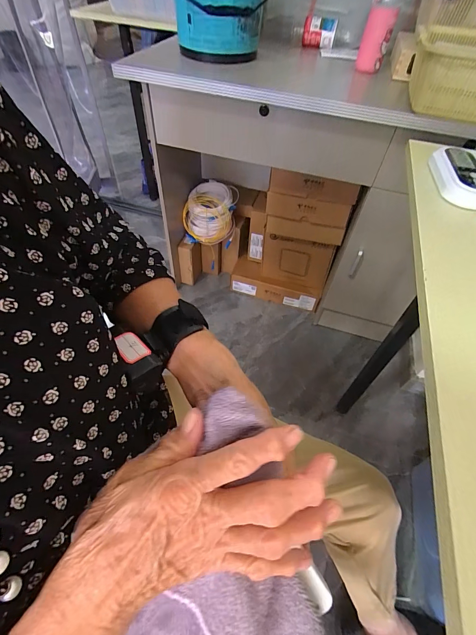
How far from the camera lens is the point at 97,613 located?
17.0cm

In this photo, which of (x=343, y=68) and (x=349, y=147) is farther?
(x=343, y=68)

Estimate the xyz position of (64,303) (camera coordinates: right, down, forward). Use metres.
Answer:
(-0.109, -0.009, 0.192)

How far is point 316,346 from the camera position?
3.777ft

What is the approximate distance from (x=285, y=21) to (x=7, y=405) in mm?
1349

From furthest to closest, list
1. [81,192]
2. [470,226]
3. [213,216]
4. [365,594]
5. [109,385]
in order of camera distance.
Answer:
[213,216] > [365,594] > [470,226] > [81,192] > [109,385]

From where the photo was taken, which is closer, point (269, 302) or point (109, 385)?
point (109, 385)

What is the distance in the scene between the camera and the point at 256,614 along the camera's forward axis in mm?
204

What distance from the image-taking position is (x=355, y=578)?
1.733 feet

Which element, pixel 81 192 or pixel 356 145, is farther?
pixel 356 145

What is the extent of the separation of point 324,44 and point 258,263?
2.319 ft

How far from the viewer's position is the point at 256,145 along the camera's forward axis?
2.519ft

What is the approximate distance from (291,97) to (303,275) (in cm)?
62.7

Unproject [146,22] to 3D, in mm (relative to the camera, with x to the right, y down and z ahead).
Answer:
(-340, -1094, 1133)

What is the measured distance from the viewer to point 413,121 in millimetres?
611

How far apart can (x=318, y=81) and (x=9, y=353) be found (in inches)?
43.07

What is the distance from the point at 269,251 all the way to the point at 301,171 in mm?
381

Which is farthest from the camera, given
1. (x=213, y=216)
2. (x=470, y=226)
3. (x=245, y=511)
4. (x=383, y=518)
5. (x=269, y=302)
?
(x=269, y=302)

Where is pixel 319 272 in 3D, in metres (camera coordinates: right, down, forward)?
(0.305, -0.166, 1.142)

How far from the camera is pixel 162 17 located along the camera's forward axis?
1143 millimetres

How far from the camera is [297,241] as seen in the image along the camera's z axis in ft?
3.556

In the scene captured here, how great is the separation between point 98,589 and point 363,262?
3.028 feet

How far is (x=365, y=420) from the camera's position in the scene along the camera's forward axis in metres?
1.015
